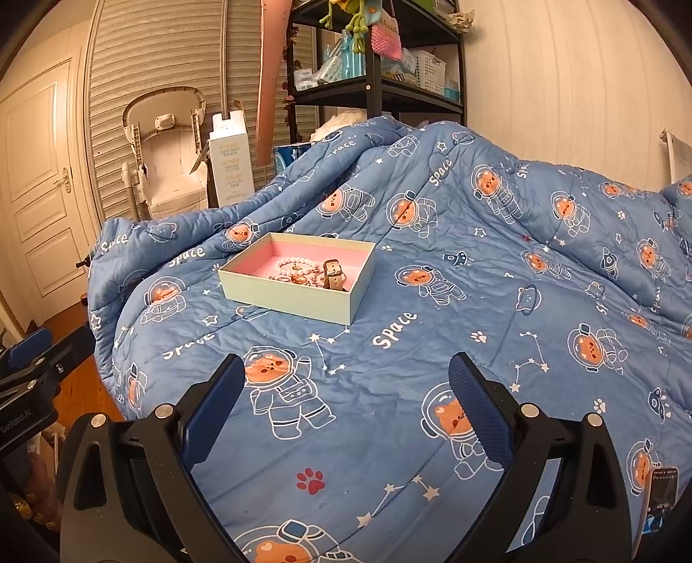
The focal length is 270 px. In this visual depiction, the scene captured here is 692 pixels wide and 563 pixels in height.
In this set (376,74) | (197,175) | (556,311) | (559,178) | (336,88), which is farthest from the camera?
(197,175)

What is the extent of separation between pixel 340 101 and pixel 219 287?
98.6 centimetres

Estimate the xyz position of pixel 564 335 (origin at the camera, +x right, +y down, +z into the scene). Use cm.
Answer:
(29.6, 7.6, 26.3)

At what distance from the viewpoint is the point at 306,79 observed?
34.14 inches

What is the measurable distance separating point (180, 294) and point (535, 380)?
49.6 cm

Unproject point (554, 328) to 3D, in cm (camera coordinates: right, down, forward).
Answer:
(28.6, 6.7, 27.8)

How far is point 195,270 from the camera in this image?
1.363 ft

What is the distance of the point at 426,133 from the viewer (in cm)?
50.0

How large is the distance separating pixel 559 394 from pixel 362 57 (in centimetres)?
101.7

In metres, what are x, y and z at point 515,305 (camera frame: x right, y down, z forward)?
(0.246, 0.038, 0.327)

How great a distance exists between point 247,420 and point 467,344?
24.7cm

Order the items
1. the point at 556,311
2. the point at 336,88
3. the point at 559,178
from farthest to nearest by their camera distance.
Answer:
the point at 336,88 > the point at 559,178 > the point at 556,311

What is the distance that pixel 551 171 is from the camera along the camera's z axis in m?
0.45

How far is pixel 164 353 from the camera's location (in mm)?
262

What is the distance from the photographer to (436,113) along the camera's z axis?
124.5cm

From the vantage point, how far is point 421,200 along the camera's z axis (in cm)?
49.6

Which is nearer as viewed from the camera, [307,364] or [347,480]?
[347,480]

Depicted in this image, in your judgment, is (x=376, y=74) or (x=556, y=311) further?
(x=376, y=74)

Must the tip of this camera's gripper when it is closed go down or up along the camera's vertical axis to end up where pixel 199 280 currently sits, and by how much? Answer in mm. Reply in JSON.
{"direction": "up", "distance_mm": 34}

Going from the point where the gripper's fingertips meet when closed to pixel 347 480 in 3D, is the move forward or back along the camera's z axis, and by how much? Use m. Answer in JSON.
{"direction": "forward", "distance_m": 0.026}

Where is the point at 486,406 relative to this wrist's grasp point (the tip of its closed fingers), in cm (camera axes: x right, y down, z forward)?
(4.5, 0.5, -5.9)

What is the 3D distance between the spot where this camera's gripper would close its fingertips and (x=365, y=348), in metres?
0.17

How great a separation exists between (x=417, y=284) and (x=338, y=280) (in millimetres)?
131

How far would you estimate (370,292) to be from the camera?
383 mm

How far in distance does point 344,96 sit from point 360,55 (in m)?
0.20

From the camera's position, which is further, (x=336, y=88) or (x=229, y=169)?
(x=336, y=88)

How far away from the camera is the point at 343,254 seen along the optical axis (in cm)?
44.8
